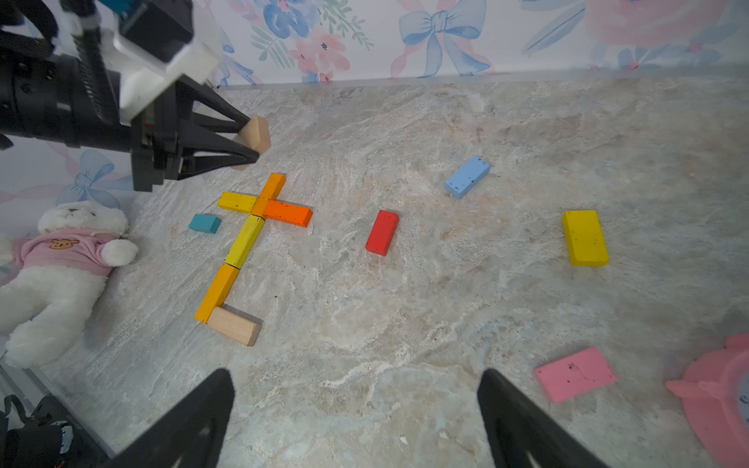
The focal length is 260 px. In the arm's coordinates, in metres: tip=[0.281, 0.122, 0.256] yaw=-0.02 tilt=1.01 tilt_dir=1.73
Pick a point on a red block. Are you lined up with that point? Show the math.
Red block: at (386, 223)
Going straight down, the gripper lands at: (419, 391)
Gap right in the image ≈ -0.024 m
Gap up in the image ≈ 0.202 m
Image right, in the arm's axes = (cos(yaw), sin(yaw)) = (cos(-0.02), sin(-0.02)) = (1.000, -0.020)
Image up, in the arm's axes = (-sin(yaw), cos(yaw)) = (0.020, 1.000)
Move = gap right × image right + gap up × image up = -0.024 × (1.000, -0.020) + 0.202 × (0.020, 1.000) = (-0.020, 0.202) m
Target = tip + move = (0.281, 0.122) + (-0.020, 0.202) = (0.261, 0.324) m
Length of the move = √((-0.020)² + 0.202²) = 0.203 m
Lined up (within 0.02 m)? 0.203 ≥ 0.02, so no
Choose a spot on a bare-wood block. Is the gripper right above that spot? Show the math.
Bare-wood block: at (240, 328)
Going straight down, the gripper lands at: (419, 391)
Gap right in the image ≈ -0.248 m
Gap up in the image ≈ 0.074 m
Image right, in the arm's axes = (cos(yaw), sin(yaw)) = (cos(-0.02), sin(-0.02)) = (1.000, -0.020)
Image up, in the arm's axes = (-sin(yaw), cos(yaw)) = (0.020, 1.000)
Move = gap right × image right + gap up × image up = -0.248 × (1.000, -0.020) + 0.074 × (0.020, 1.000) = (-0.247, 0.079) m
Target = tip + move = (0.281, 0.122) + (-0.247, 0.079) = (0.034, 0.201) m
Length of the move = √((-0.247)² + 0.079²) = 0.259 m
Lined up (within 0.02 m)? 0.259 ≥ 0.02, so no
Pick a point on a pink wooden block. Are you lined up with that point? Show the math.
Pink wooden block: at (581, 373)
Going straight down, the gripper lands at: (419, 391)
Gap right in the image ≈ 0.160 m
Gap up in the image ≈ 0.014 m
Image right, in the arm's axes = (cos(yaw), sin(yaw)) = (cos(-0.02), sin(-0.02)) = (1.000, -0.020)
Image up, in the arm's axes = (-sin(yaw), cos(yaw)) = (0.020, 1.000)
Move = gap right × image right + gap up × image up = 0.160 × (1.000, -0.020) + 0.014 × (0.020, 1.000) = (0.160, 0.011) m
Target = tip + move = (0.281, 0.122) + (0.160, 0.011) = (0.441, 0.133) m
Length of the move = √(0.160² + 0.011²) = 0.160 m
Lined up (within 0.02 m)? 0.160 ≥ 0.02, so no
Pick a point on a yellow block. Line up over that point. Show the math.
Yellow block: at (586, 244)
Going straight down, the gripper lands at: (419, 391)
Gap right in the image ≈ 0.206 m
Gap up in the image ≈ 0.137 m
Image right, in the arm's axes = (cos(yaw), sin(yaw)) = (cos(-0.02), sin(-0.02)) = (1.000, -0.020)
Image up, in the arm's axes = (-sin(yaw), cos(yaw)) = (0.020, 1.000)
Move = gap right × image right + gap up × image up = 0.206 × (1.000, -0.020) + 0.137 × (0.020, 1.000) = (0.209, 0.133) m
Target = tip + move = (0.281, 0.122) + (0.209, 0.133) = (0.490, 0.255) m
Length of the move = √(0.209² + 0.133²) = 0.248 m
Already lined up (within 0.02 m)? 0.248 ≥ 0.02, so no
